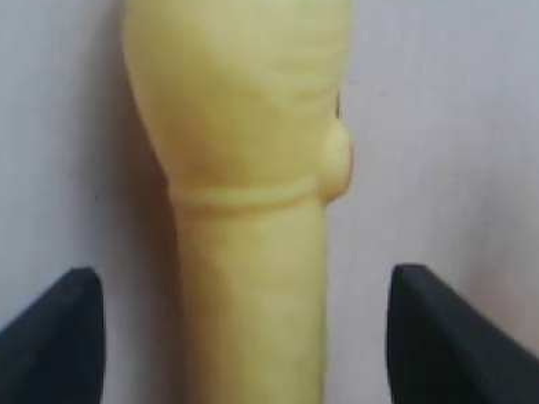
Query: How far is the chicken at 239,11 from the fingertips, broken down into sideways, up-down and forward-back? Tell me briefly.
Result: Looks like 0.0in left, 2.2in up and 0.6in back.
